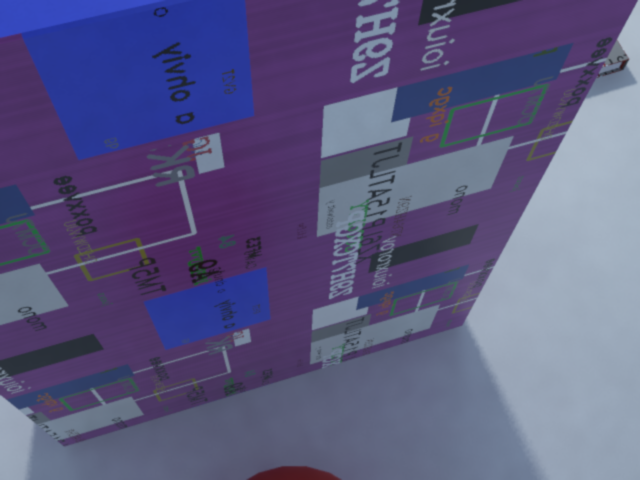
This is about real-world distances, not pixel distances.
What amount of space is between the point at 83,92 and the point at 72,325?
12.7 cm

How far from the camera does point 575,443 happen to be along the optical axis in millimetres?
420

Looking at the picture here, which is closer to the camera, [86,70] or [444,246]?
[86,70]

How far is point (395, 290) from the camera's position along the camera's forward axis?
35.9 centimetres

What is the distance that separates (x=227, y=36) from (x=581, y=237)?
33.8 centimetres

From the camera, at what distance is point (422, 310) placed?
1.304ft

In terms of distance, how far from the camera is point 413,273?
34.7 centimetres

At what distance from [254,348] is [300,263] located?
82mm

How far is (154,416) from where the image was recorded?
1.359ft

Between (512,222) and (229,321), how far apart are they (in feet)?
0.388

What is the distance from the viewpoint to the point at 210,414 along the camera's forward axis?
421 millimetres

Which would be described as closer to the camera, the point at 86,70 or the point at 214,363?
the point at 86,70

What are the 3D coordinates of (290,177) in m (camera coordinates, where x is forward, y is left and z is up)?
(0.242, 0.009, 0.018)

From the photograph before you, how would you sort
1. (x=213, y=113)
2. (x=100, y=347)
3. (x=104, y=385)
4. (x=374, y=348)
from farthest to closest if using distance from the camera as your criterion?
(x=374, y=348)
(x=104, y=385)
(x=100, y=347)
(x=213, y=113)

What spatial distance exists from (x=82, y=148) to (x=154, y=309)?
0.109 metres

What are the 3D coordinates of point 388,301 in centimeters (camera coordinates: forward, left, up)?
(36.9, -3.0, -2.7)

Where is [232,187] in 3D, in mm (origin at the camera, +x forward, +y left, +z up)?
(236, 25, 15)

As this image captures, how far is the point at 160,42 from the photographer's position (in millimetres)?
173

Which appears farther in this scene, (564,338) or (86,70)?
(564,338)

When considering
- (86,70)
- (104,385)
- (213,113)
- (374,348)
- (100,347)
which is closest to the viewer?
(86,70)

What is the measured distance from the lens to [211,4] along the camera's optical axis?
16.8cm

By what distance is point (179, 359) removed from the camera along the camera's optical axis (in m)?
0.351

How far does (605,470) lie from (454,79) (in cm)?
27.0
